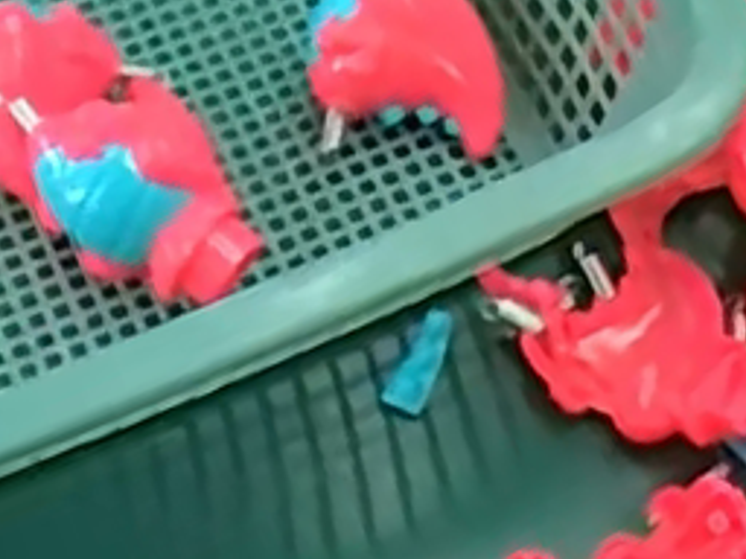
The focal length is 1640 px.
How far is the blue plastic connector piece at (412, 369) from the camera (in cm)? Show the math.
Edge pixels: (444, 309), (396, 414)
Physical size ≈ 3.2 cm
Apparent size = √((444 − 396)² + (414 − 309)²) = 115 px
Distance from the camera = focal length × physical size ÷ apparent size = 1640 × 3.2 ÷ 115 = 45.6 cm
